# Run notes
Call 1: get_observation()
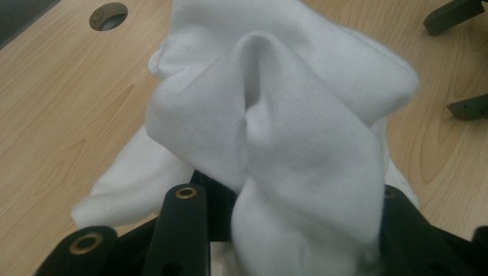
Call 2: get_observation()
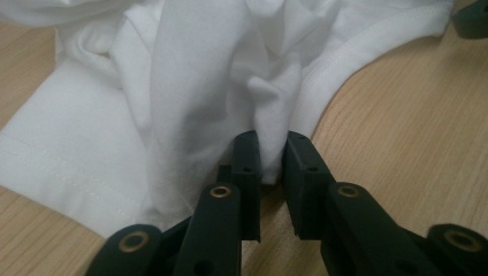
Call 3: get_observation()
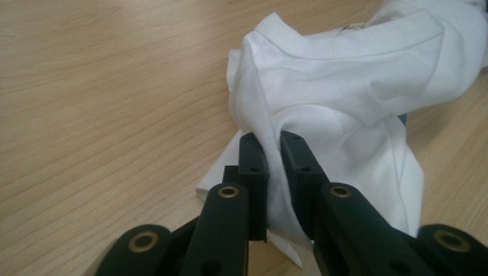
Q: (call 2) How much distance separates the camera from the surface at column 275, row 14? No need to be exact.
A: Approximately 0.09 meters
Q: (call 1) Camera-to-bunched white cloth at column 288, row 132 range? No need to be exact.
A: Approximately 0.06 meters
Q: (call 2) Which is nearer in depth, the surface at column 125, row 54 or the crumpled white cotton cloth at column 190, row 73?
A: The crumpled white cotton cloth at column 190, row 73
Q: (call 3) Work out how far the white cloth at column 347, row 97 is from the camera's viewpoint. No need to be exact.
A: Approximately 0.15 meters
